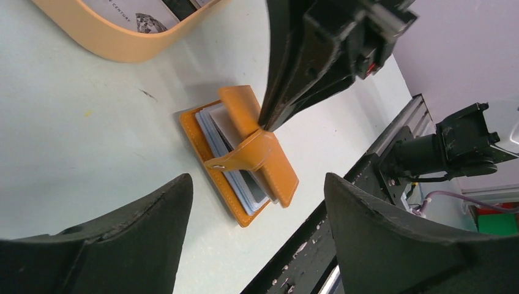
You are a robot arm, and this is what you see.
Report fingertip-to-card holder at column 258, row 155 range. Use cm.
4.3
